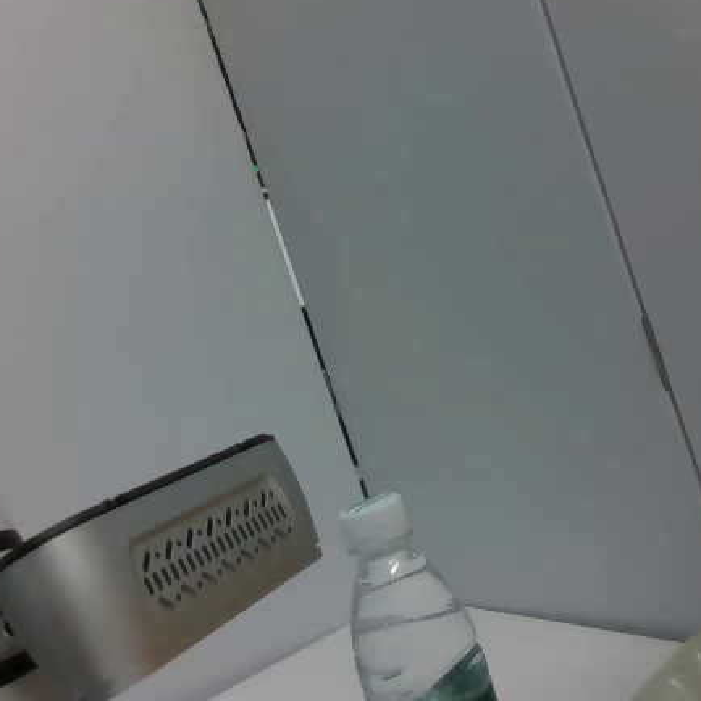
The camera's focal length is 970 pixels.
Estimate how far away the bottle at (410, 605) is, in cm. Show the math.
Real span ~ 5.0 cm
Edges: (353, 623), (453, 593)
Span in pixels = sqrt((453 - 353)**2 + (623 - 593)**2) = 104 px
Distance from the camera = focal length * real span / span in pixels = 970 * 5.0 / 104 = 46.6 cm
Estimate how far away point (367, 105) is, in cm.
74.9
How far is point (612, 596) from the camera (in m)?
0.687
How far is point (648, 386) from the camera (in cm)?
60.1
